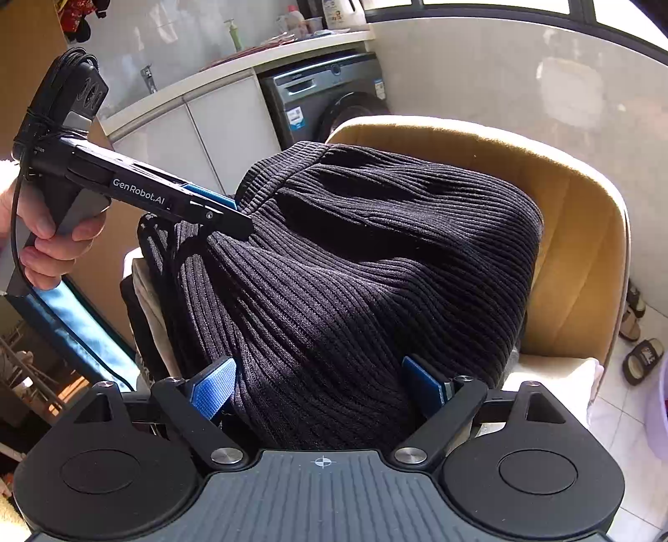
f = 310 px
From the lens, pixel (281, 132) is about 1086 mm away.
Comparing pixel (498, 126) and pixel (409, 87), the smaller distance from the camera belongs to pixel (498, 126).
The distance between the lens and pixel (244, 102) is 950 mm.
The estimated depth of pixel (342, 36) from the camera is 1024 mm.
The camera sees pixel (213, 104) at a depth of 885 mm.
